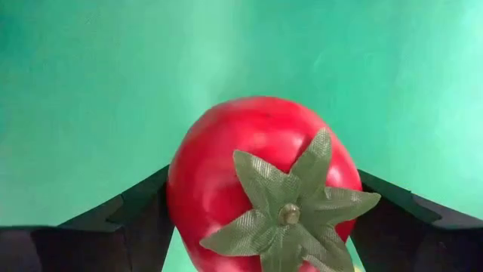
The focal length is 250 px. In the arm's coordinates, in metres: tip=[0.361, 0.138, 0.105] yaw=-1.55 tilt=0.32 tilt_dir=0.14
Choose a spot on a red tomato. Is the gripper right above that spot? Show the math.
Red tomato: at (259, 181)
Going straight down, the gripper lands at: (265, 177)
Offset right in the image: about -0.004 m
Offset up in the image: about 0.007 m
Image right, in the arm's axes = (cos(yaw), sin(yaw)) = (cos(-1.55), sin(-1.55)) = (0.021, -1.000)
Image up, in the arm's axes = (-sin(yaw), cos(yaw)) = (1.000, 0.021)
Move = offset right * image right + offset up * image up = -0.004 * (0.021, -1.000) + 0.007 * (1.000, 0.021) = (0.007, 0.004) m
New position = tip + move = (0.361, 0.138) + (0.007, 0.004) = (0.368, 0.142) m
Distance to move = sqrt(0.007^2 + 0.004^2) = 0.008 m
Lined up (within 0.02 m)? 0.008 < 0.02, so yes
